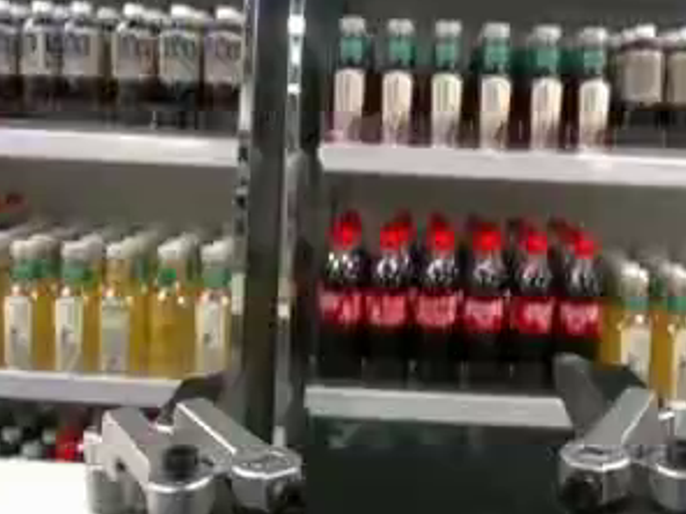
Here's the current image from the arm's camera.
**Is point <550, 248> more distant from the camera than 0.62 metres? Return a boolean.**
True

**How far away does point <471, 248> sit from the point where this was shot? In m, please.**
1.162

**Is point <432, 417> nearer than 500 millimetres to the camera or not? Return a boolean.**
False

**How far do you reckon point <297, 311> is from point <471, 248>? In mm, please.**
282

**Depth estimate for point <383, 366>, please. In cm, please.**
116.3

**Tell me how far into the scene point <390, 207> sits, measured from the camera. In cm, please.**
142.0

